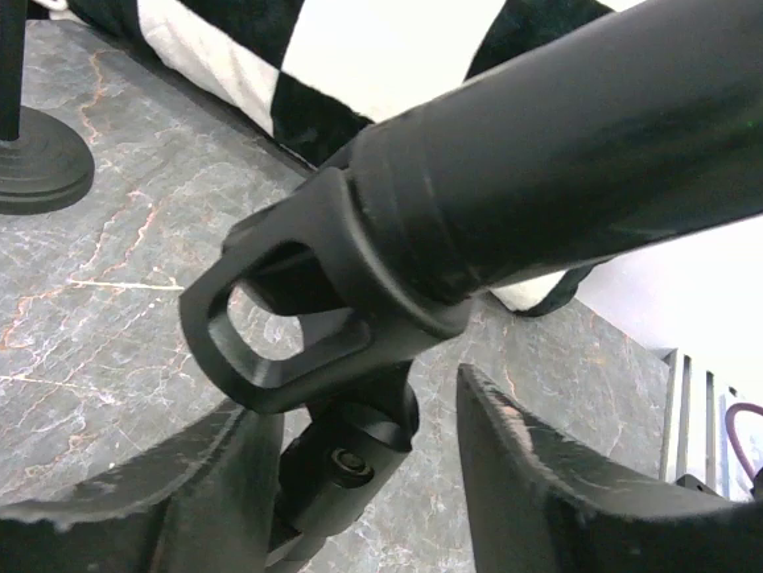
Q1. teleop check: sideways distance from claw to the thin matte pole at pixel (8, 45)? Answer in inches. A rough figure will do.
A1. left by 8 in

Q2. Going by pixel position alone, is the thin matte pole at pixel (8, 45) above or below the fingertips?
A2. above

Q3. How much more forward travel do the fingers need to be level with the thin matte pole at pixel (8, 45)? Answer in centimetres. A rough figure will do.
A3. 25 cm

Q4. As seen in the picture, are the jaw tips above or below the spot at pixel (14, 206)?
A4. below

